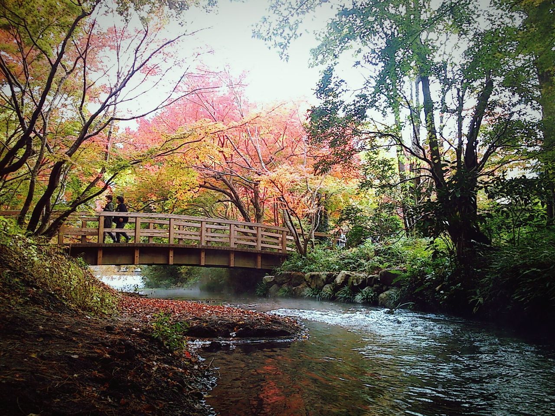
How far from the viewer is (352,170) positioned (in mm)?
11680

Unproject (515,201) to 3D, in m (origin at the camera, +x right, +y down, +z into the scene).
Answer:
(4.36, -0.12, 6.61)

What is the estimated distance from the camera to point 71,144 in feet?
24.5

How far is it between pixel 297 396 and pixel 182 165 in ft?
28.5

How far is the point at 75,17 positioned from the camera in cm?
584

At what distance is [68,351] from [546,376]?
428 centimetres

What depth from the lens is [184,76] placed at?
29.0 ft

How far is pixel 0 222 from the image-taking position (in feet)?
17.7

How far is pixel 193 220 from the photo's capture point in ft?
44.4

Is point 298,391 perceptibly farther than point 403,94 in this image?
No

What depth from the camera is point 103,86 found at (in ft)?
26.0

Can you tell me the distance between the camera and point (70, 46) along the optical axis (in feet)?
21.4

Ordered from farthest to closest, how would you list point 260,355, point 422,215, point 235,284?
point 235,284
point 422,215
point 260,355

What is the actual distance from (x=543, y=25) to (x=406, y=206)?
222 inches

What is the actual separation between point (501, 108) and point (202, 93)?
10.2 metres

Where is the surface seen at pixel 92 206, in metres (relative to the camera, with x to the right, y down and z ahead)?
(-6.55, -0.07, 12.78)

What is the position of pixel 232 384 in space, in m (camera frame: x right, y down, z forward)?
(-0.40, 1.57, 3.22)

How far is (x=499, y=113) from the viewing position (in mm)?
8094

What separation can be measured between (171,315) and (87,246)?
23.6 ft

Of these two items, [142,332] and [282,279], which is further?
[282,279]

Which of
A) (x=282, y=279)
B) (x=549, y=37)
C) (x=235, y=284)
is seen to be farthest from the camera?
(x=235, y=284)

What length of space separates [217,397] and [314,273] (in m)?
10.3

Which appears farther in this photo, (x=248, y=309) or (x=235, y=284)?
(x=235, y=284)
